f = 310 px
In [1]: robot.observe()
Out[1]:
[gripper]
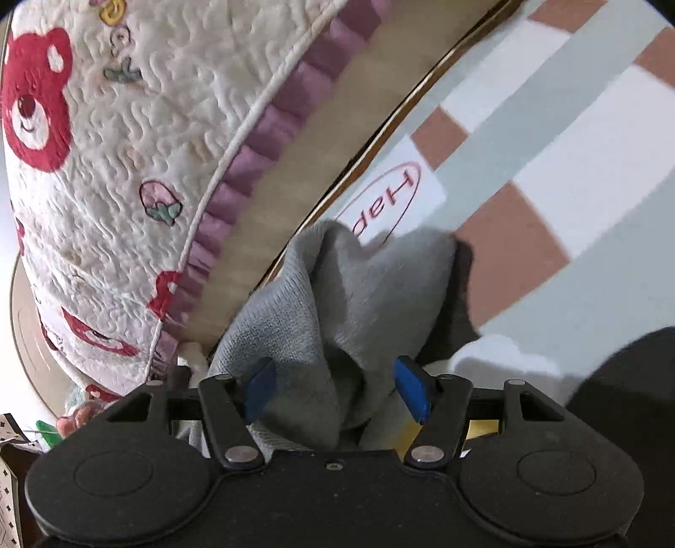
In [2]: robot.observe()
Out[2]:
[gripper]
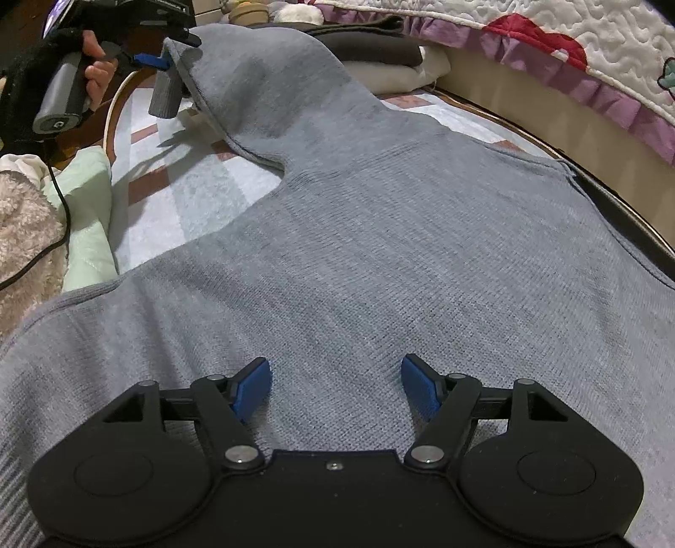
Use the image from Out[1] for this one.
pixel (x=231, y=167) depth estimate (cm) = 33
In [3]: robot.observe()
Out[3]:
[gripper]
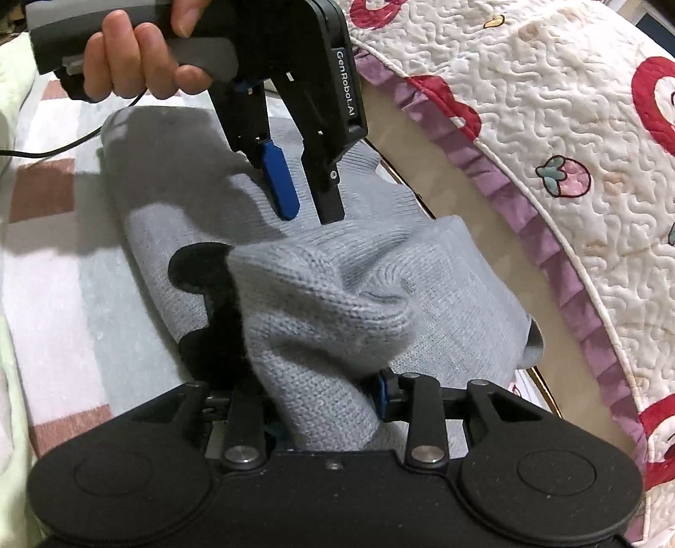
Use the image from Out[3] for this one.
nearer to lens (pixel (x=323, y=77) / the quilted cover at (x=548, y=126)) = pixel (x=323, y=77)
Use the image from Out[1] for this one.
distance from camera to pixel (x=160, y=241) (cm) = 42
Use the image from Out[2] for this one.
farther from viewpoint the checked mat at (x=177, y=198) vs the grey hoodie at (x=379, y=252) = checked mat
